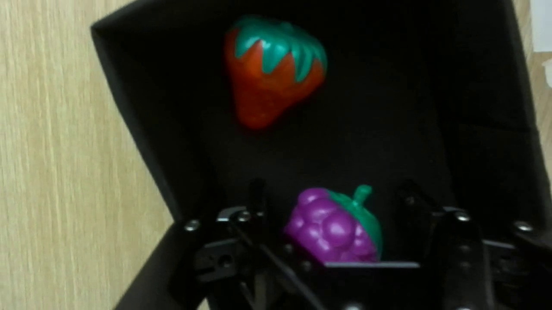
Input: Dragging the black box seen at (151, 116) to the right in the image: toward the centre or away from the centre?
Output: toward the centre
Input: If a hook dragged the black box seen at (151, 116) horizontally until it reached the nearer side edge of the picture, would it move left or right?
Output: left
